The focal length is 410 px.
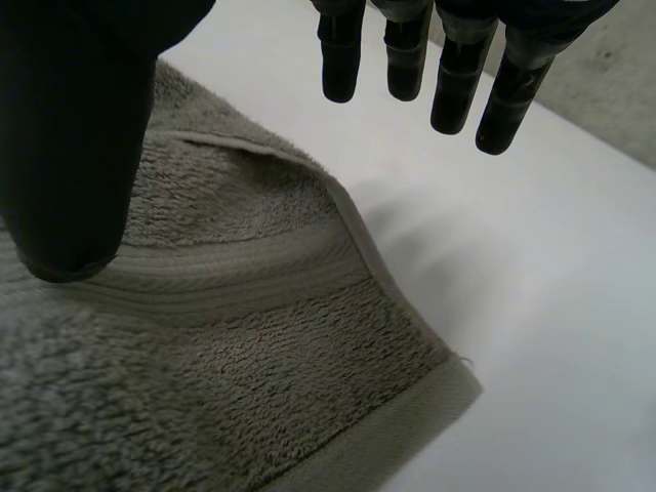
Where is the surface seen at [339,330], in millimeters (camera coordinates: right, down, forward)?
(7, 37, 171)

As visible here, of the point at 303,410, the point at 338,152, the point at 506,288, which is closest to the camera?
the point at 303,410

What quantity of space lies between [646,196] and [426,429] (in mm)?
383

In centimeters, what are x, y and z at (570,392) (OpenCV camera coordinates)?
(11.3, 6.9, 18.4)

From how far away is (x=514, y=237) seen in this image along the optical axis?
0.26 m

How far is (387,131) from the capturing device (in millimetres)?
318

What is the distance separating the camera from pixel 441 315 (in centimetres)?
19.6

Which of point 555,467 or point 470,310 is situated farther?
point 470,310

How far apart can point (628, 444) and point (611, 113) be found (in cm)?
43.2

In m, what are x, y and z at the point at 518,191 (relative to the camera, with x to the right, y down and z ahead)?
(0.150, -0.040, 0.312)

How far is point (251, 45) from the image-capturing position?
363mm

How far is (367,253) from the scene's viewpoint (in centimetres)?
20.6

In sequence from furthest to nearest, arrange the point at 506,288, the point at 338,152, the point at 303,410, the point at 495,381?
1. the point at 338,152
2. the point at 506,288
3. the point at 495,381
4. the point at 303,410

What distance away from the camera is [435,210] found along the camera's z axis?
10.14 inches

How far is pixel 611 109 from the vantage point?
46.7 centimetres

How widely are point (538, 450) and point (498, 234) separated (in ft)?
0.45

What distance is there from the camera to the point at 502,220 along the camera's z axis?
273mm

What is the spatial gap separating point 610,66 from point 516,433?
0.47 m

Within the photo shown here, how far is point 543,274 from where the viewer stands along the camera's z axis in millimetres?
243

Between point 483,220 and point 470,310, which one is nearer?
point 470,310

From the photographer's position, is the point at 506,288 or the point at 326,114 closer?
the point at 506,288

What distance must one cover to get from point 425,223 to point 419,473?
0.465 ft

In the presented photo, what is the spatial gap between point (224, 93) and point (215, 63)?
0.05 metres
